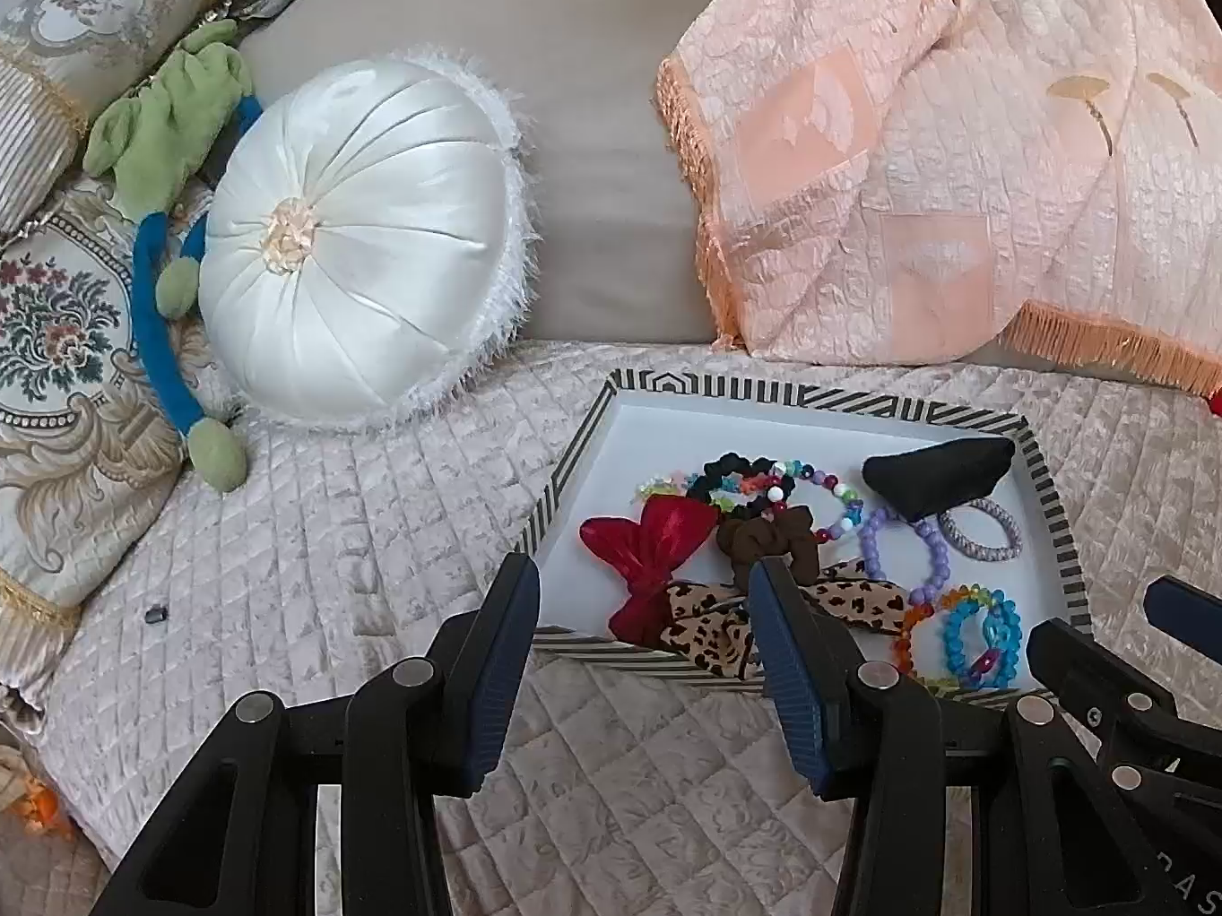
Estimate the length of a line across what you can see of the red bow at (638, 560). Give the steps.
Real size ≈ 5.8 cm
Opposite edges: (579, 532), (673, 577)
Apparent size = √((673 - 579)² + (577 - 532)²) = 104 px
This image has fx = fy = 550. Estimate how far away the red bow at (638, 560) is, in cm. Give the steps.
Distance from the camera = focal length × real size / apparent size = 550 × 5.8 / 104 = 30.7 cm
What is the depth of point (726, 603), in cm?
27.6
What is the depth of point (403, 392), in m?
0.438
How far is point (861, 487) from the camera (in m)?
0.360
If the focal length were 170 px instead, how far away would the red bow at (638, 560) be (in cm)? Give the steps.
Distance from the camera = focal length × real size / apparent size = 170 × 5.8 / 104 = 9.5 cm
